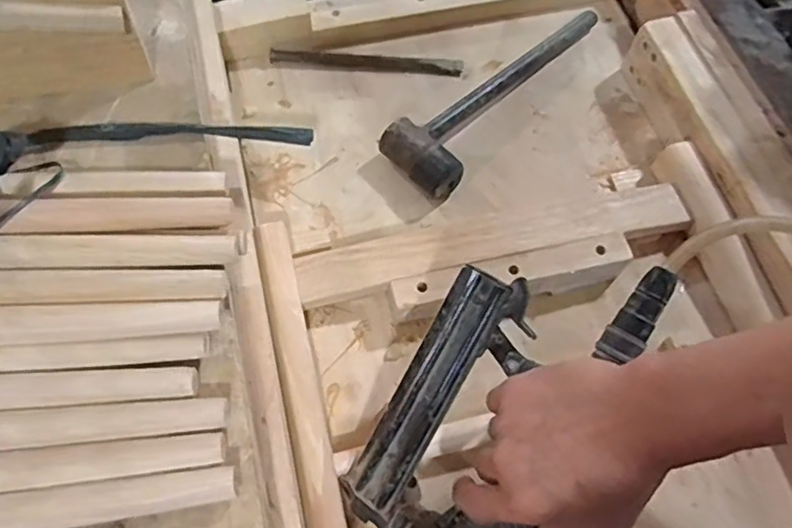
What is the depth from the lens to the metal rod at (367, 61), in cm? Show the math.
Edge pixels: (269, 56), (464, 69)
Actual size across the line of sight ~ 22.9 cm
Apparent size = sqrt((464 - 269)**2 + (69 - 56)**2) = 195 px
Focal length ~ 620 px
Depth = focal length * actual size / apparent size = 620 * 22.9 / 195 = 72.8 cm
